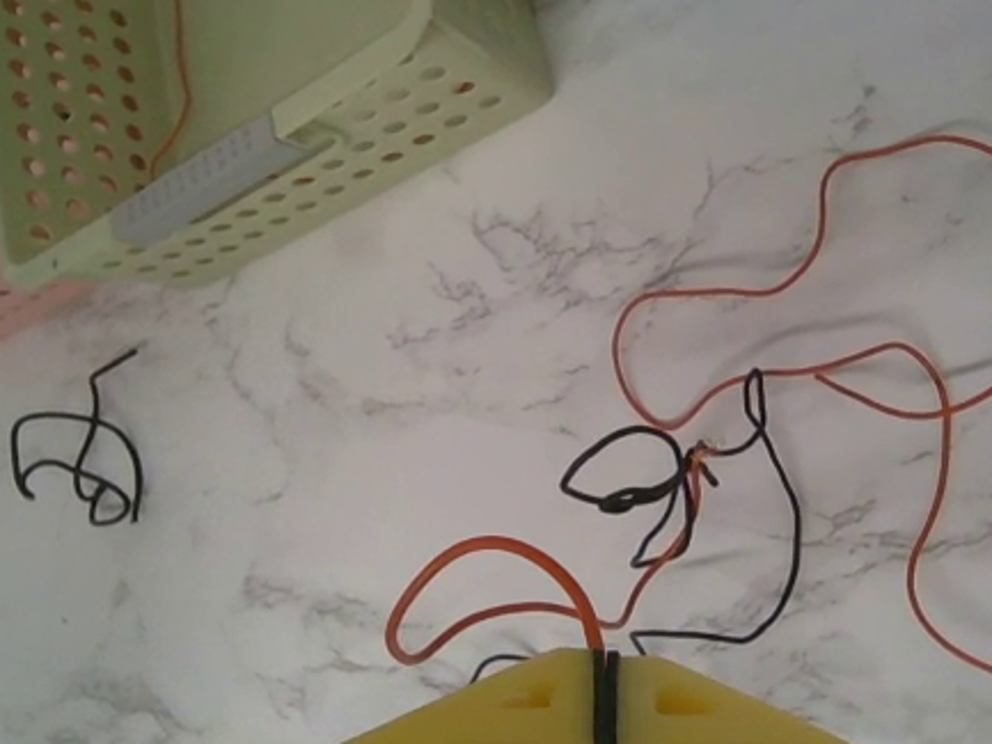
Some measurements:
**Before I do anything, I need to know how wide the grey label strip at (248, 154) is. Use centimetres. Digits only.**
1.7

